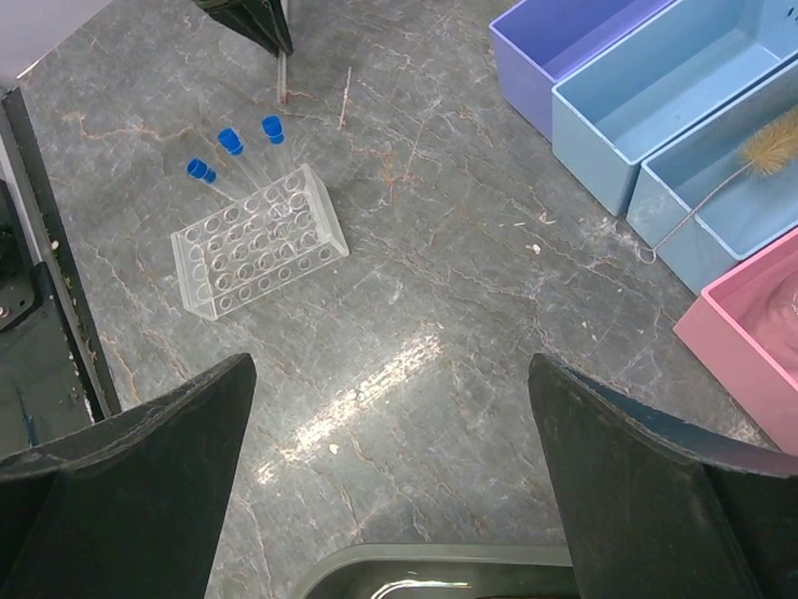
Q1. Which of the two, the blue cap located at (272, 127) or the pink bin located at (763, 387), is farther from the gripper's fingertips right now?
A1. the blue cap

Q2. Is the gripper horizontally offset to the right of the brush located at (768, 150)? True or false?
A2. false

Q3. Which direction on screen, down or up, brings the pink bin located at (763, 387) to the brush located at (768, 150)?
A3. up

